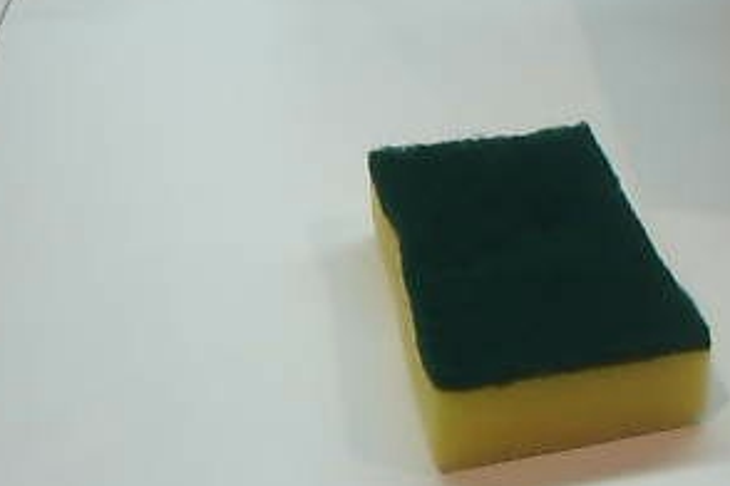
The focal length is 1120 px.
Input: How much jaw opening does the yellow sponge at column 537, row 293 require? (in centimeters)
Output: About 6.9 cm.
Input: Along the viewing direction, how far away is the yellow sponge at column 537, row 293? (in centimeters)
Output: About 28.2 cm.
